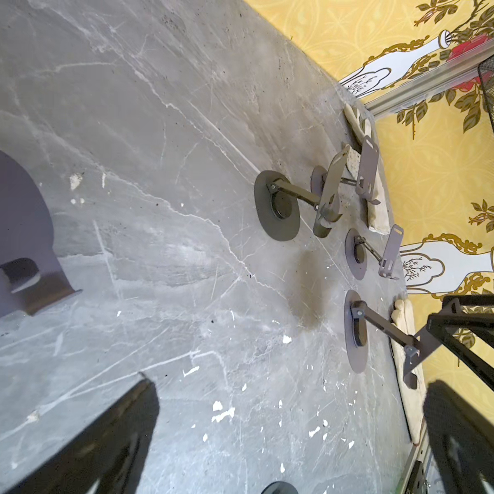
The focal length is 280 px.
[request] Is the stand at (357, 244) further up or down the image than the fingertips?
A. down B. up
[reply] B
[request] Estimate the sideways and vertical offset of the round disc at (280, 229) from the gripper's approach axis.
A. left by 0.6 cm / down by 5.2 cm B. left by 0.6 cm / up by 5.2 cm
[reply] A
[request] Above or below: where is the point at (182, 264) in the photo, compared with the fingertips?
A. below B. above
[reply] B
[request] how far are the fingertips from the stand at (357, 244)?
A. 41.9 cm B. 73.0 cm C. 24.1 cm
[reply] A
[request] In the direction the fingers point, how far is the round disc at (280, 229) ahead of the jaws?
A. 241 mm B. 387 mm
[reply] A
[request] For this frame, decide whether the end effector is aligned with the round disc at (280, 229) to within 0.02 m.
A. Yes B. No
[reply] B
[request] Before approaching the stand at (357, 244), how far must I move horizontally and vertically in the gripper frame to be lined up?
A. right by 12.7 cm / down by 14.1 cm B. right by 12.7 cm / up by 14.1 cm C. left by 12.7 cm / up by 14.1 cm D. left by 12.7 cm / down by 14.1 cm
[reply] A
